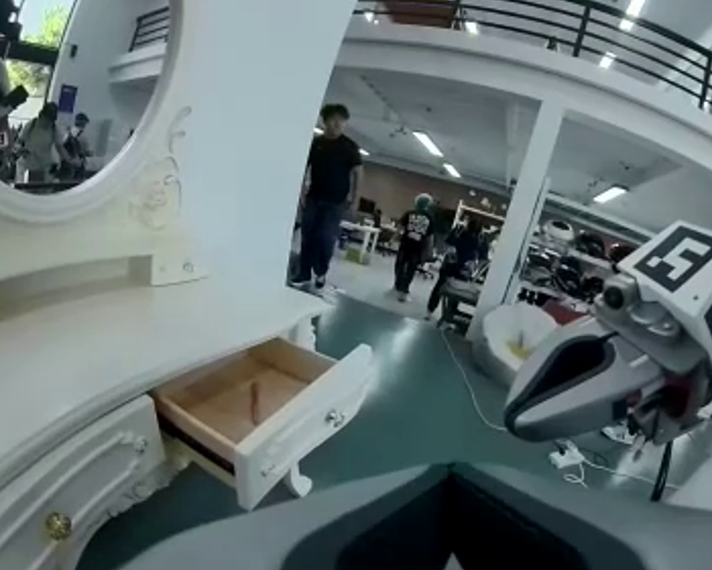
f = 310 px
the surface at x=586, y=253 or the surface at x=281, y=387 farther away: surface at x=586, y=253
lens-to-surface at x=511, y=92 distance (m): 2.35
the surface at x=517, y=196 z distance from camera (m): 2.49
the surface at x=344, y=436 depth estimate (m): 1.43
